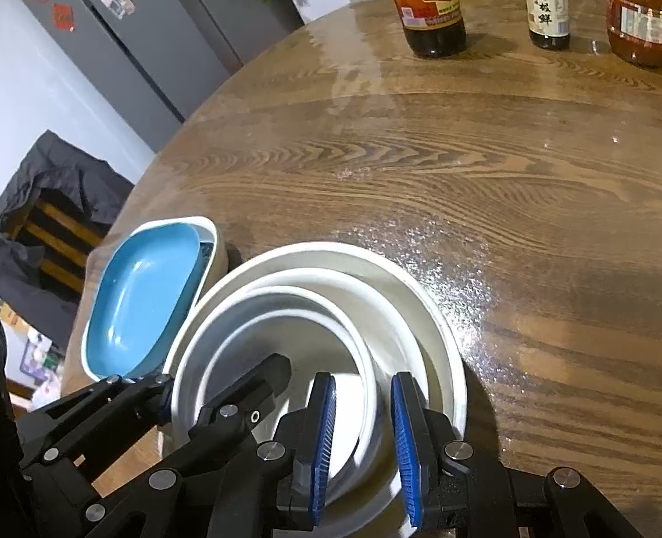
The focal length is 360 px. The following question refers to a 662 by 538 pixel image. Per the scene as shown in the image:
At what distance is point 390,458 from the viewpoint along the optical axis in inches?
4.56

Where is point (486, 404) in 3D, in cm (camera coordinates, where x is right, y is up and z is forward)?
(7.4, -6.4, 15.1)

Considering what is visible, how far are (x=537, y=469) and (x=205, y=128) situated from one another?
48.4 cm

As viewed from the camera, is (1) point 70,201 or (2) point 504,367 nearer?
(2) point 504,367

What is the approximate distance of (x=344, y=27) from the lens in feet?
1.46

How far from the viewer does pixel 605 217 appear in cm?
16.8

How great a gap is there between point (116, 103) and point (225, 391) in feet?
5.98

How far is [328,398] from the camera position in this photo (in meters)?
0.10

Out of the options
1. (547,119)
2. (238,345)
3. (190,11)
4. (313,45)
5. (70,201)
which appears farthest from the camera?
(190,11)

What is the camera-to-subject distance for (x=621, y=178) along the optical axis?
174 millimetres

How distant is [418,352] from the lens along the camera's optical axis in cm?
12.2

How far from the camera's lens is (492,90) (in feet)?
0.85

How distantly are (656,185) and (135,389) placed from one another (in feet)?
1.05

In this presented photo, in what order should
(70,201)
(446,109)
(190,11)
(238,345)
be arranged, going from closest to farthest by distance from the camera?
(238,345), (446,109), (70,201), (190,11)

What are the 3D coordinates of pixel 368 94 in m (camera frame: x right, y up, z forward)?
(0.034, 0.169, 0.316)

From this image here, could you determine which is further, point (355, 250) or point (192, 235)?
point (192, 235)

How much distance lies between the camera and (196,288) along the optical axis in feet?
0.75

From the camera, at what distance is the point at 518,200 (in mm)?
198

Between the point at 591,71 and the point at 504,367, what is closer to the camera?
the point at 504,367

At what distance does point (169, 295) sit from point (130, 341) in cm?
5.5

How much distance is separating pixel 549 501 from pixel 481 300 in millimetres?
131

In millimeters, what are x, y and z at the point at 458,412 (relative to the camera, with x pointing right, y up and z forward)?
(42, -47, 106)

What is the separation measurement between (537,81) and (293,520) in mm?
342
